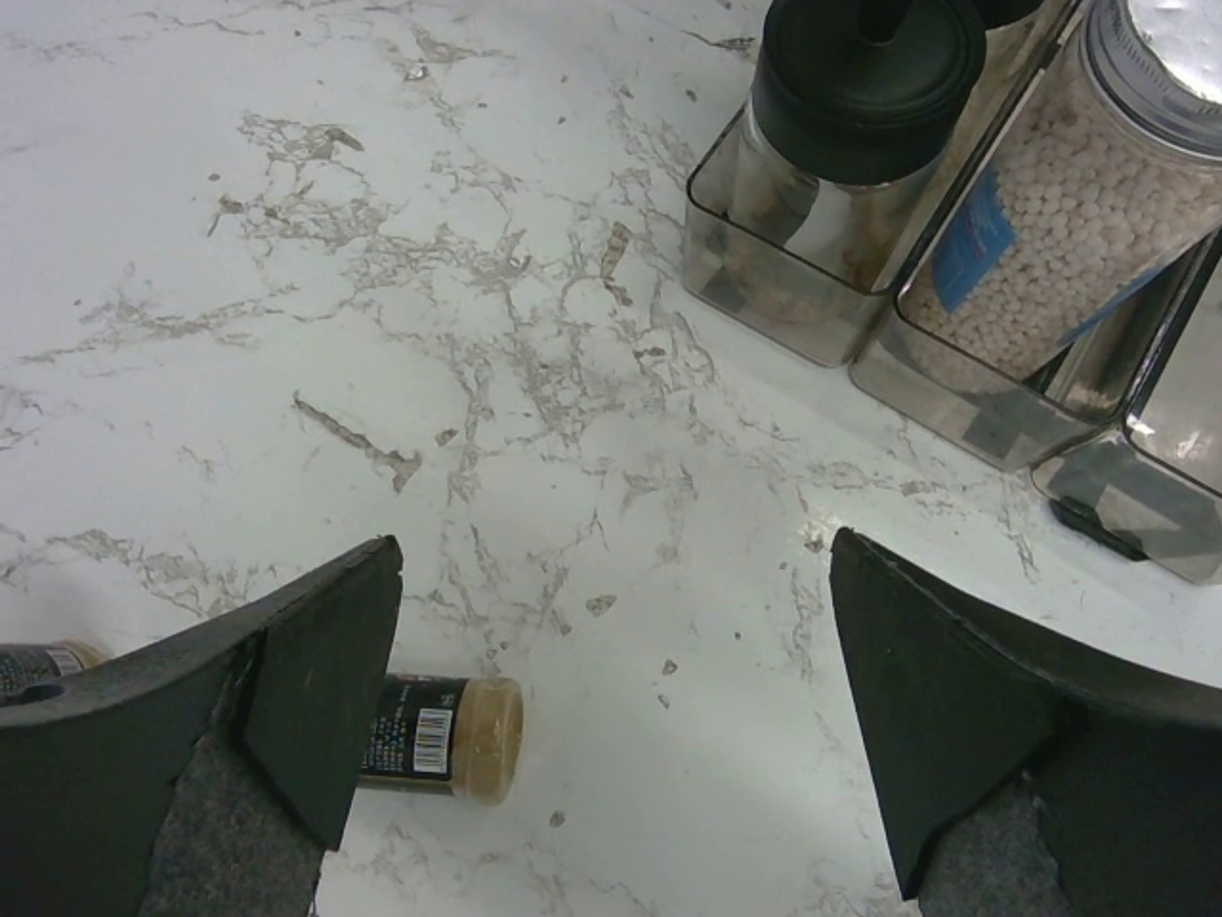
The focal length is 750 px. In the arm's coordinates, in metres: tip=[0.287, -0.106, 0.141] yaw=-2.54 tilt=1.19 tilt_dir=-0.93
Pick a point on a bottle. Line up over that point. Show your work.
Bottle: pixel (443, 734)
Spot straight below the gripper: (648, 621)
Offset right in the picture ≈ -0.062 m
Offset up in the picture ≈ -0.037 m
Picture right, in the arm's axes = (cos(yaw), sin(yaw)) = (cos(-2.54), sin(-2.54)) = (-0.824, -0.566)
Picture up, in the arm's axes = (-sin(yaw), cos(yaw)) = (0.566, -0.824)
Move = offset right · picture right + offset up · picture up = -0.062 · (-0.824, -0.566) + (-0.037) · (0.566, -0.824) = (0.030, 0.066) m
New position = tip + move = (0.287, -0.106) + (0.030, 0.066) = (0.317, -0.040) m
Length of the move = √(0.030² + 0.066²) = 0.072 m
Lined up before moving (within 0.02 m)? 0.072 ≥ 0.02, so no
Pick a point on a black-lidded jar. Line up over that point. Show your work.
Black-lidded jar: pixel (860, 94)
Spot straight below the gripper: (648, 621)
Offset right in the picture ≈ 0.064 m
Offset up in the picture ≈ 0.126 m
Picture right, in the arm's axes = (cos(yaw), sin(yaw)) = (cos(-2.54), sin(-2.54)) = (-0.824, -0.566)
Picture up, in the arm's axes = (-sin(yaw), cos(yaw)) = (0.566, -0.824)
Move = offset right · picture right + offset up · picture up = 0.064 · (-0.824, -0.566) + 0.126 · (0.566, -0.824) = (0.019, -0.140) m
New position = tip + move = (0.287, -0.106) + (0.019, -0.140) = (0.306, -0.246) m
Length of the move = √(0.019² + (-0.140)²) = 0.141 m
Lined up before moving (within 0.02 m)? 0.141 ≥ 0.02, so no
